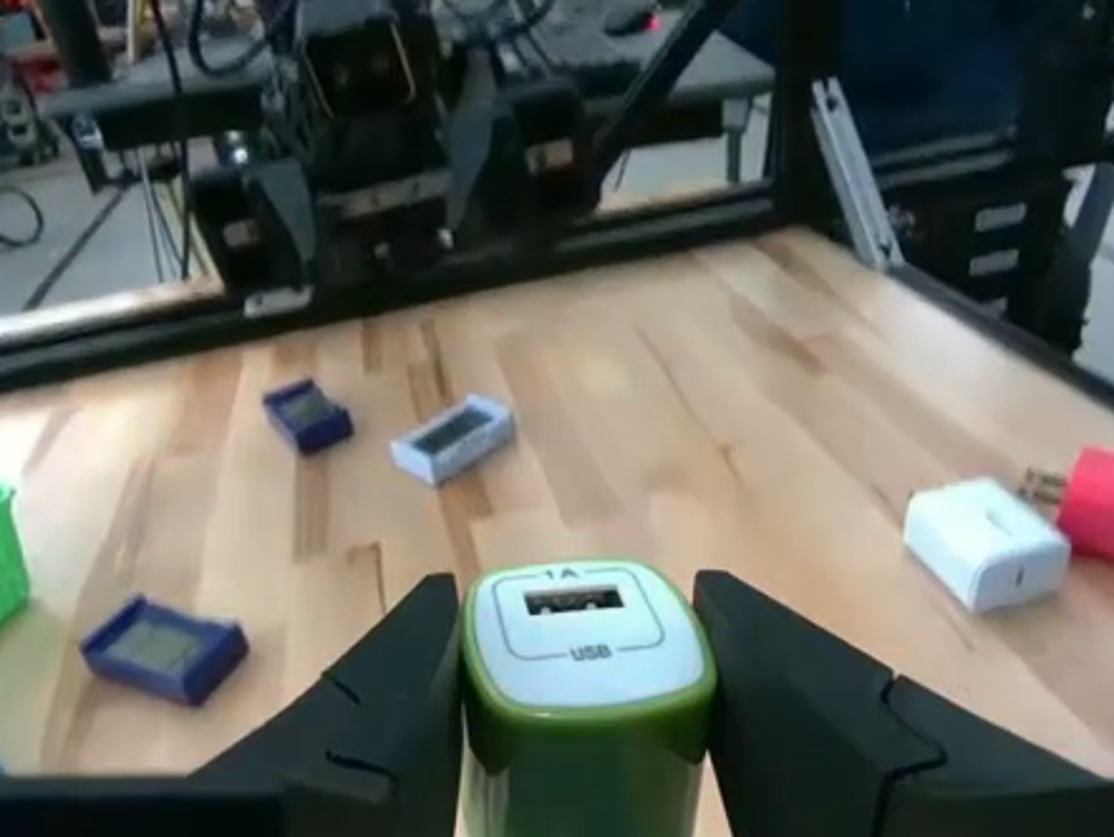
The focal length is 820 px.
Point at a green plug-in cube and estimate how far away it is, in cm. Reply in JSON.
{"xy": [588, 656], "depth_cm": 8.1}
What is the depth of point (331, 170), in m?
0.363
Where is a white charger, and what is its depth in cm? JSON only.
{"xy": [996, 553], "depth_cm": 29.3}
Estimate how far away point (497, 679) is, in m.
0.080
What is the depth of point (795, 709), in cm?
7.4
